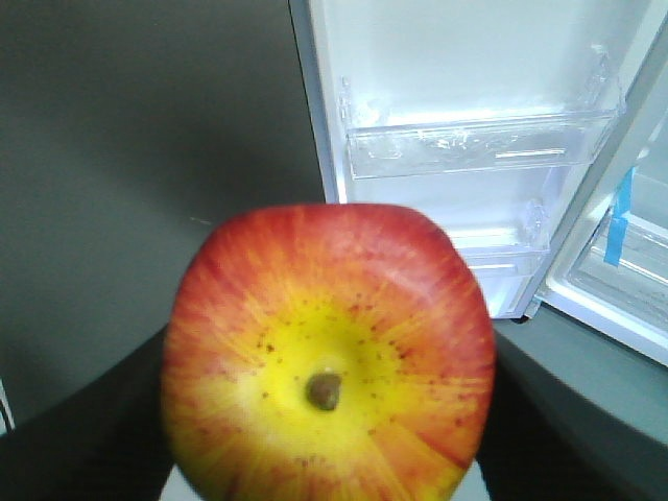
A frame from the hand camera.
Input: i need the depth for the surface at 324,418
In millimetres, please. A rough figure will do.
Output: Looks like 95 millimetres.
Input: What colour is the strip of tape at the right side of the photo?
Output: The strip of tape is blue.
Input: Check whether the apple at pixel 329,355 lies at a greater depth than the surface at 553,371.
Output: No
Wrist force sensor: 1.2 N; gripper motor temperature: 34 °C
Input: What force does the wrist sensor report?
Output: 1.2 N
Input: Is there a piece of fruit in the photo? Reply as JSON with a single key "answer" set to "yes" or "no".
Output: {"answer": "yes"}
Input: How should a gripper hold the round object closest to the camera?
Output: Grip it gently but securely around its sides so that it doesn't bruise or slip.
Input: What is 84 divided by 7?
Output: 12
